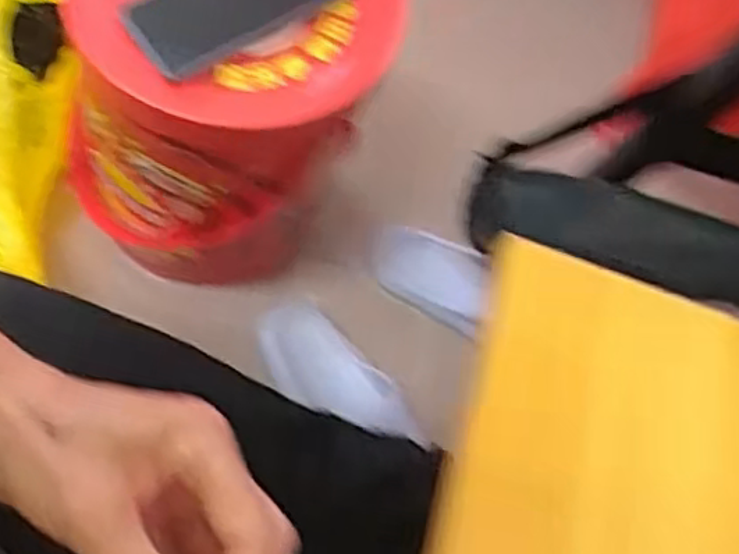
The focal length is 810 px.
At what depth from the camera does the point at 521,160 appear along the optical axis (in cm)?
76.4

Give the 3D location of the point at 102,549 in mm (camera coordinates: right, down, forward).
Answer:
(-83, 82, 251)

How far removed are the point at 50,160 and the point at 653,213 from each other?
0.57 metres

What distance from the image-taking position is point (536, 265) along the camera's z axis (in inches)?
14.74

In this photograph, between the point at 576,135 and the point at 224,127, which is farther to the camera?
the point at 576,135

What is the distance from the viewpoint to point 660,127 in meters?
0.67

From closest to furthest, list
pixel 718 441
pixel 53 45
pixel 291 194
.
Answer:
1. pixel 718 441
2. pixel 291 194
3. pixel 53 45

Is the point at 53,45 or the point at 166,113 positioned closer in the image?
the point at 166,113

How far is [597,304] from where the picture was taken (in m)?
0.37

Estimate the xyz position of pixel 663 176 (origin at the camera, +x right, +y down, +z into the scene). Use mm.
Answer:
(228, -86, 699)

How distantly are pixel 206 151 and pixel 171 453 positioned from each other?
0.34m

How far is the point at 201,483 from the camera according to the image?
0.27m

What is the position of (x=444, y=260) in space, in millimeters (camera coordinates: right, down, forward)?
(71, -20, 866)

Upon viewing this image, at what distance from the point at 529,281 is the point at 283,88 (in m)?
0.27

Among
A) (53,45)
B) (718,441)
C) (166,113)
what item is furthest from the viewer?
(53,45)

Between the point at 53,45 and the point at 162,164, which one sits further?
the point at 53,45

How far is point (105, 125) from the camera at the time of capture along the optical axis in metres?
0.61

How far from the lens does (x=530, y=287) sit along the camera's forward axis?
1.218ft

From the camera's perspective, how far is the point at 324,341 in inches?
32.85

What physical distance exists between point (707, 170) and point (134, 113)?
1.468 feet

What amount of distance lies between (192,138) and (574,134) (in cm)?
34.1

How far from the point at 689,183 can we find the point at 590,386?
0.39 meters

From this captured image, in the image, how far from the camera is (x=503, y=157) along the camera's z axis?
77.5cm
